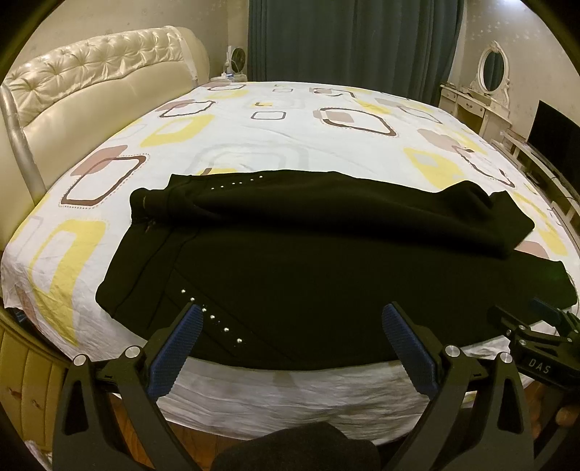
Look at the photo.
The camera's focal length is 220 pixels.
Prompt: Figure out whether the bed at x=254, y=123 or the spot at pixel x=439, y=267 is nearer the camera.
(A) the bed at x=254, y=123
(B) the spot at pixel x=439, y=267
Response: (B)

Prompt: the depth at the spot at pixel x=251, y=186?
(A) 7.1 centimeters
(B) 14.3 centimeters
(C) 58.6 centimeters
(D) 29.0 centimeters
Response: (D)

Prompt: From the camera, how far is the spot at pixel x=337, y=246?
(A) 25.5 centimeters
(B) 13.4 centimeters
(C) 7.1 centimeters
Response: (A)

Prompt: Say which is more distant from the camera: the spot at pixel x=168, y=333 or the spot at pixel x=197, y=366.
(A) the spot at pixel x=168, y=333
(B) the spot at pixel x=197, y=366
Response: (B)

Prompt: For this photo, is the spot at pixel x=249, y=393 or the spot at pixel x=443, y=270 closer to the camera?
(A) the spot at pixel x=249, y=393
(B) the spot at pixel x=443, y=270
Response: (A)

